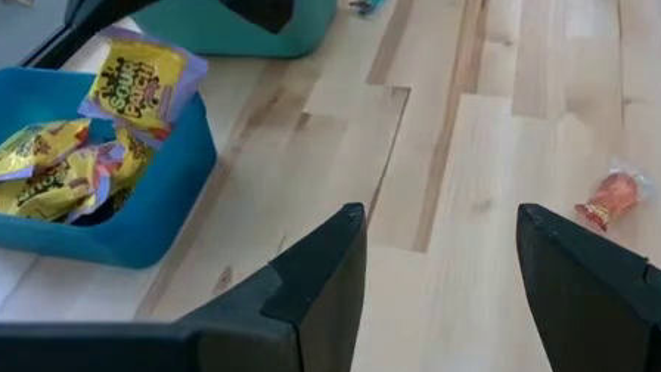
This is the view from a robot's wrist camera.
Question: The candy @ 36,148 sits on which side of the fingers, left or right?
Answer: Left

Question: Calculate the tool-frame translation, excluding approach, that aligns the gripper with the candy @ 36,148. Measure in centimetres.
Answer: Left 27.1cm, down 6.6cm

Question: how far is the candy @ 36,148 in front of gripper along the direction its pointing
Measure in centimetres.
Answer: 21.8cm

